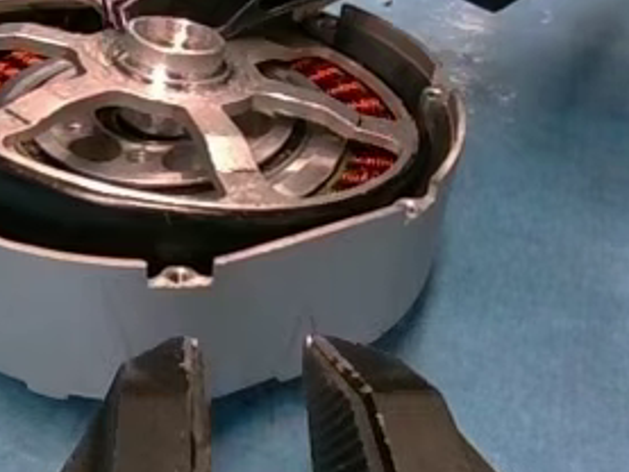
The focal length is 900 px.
(1) Please compare the spot at column 321, row 21 and the spot at column 200, row 262 and say which is nearer to the camera.
Solution: The spot at column 200, row 262.
(2) Estimate the distance from the camera to the spot at column 135, row 123.
Solution: 5.3 in.
(3) How far from the camera would you say the spot at column 207, row 198 is?
Solution: 4.9 in.
(4) At what distance from the camera does the spot at column 157, row 148 appear?
Solution: 5.2 in.
(5) From this vantage point, how far off is the spot at column 366, row 298?
Solution: 5.0 in.
